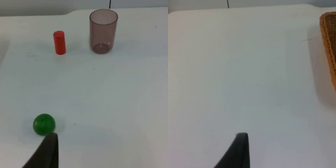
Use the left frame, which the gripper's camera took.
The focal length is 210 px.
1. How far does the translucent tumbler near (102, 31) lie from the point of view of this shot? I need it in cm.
Maybe 51.7 cm.
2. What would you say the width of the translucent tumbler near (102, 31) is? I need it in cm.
About 6.4 cm across.
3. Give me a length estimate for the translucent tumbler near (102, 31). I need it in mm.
Probably 111 mm.
